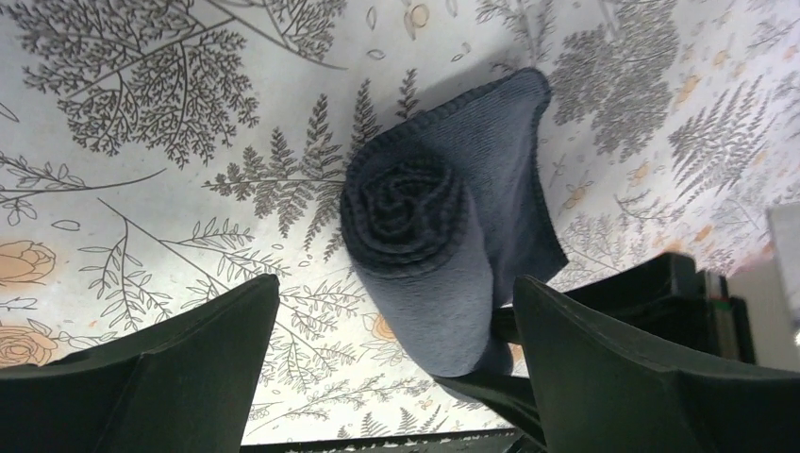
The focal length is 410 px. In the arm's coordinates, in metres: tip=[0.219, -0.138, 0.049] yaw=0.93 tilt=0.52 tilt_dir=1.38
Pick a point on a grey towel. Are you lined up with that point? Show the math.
Grey towel: at (448, 231)
Spot straight below the gripper: (385, 270)
Error right in the image ≈ 0.026 m
Error up in the image ≈ 0.012 m
Image right, in the arm's axes = (cos(yaw), sin(yaw)) = (cos(0.93), sin(0.93)) = (0.598, 0.802)
Image up, in the arm's axes = (-sin(yaw), cos(yaw)) = (-0.802, 0.598)
Move = error right × image right + error up × image up = 0.026 × (0.598, 0.802) + 0.012 × (-0.802, 0.598) = (0.006, 0.028) m
Goal = tip + move = (0.219, -0.138) + (0.006, 0.028) = (0.225, -0.110) m
Length of the move = √(0.006² + 0.028²) = 0.029 m
Lined up (within 0.02 m)? 0.029 ≥ 0.02, so no
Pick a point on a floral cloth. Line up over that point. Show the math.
Floral cloth: at (192, 109)
Spot straight below the gripper: (385, 270)
Error right in the image ≈ -0.049 m
Error up in the image ≈ 0.059 m
Image right, in the arm's axes = (cos(yaw), sin(yaw)) = (cos(0.93), sin(0.93)) = (0.598, 0.802)
Image up, in the arm's axes = (-sin(yaw), cos(yaw)) = (-0.802, 0.598)
Move = error right × image right + error up × image up = -0.049 × (0.598, 0.802) + 0.059 × (-0.802, 0.598) = (-0.077, -0.004) m
Goal = tip + move = (0.219, -0.138) + (-0.077, -0.004) = (0.142, -0.142) m
Length of the move = √((-0.077)² + (-0.004)²) = 0.077 m
Already lined up (within 0.02 m)? 0.077 ≥ 0.02, so no
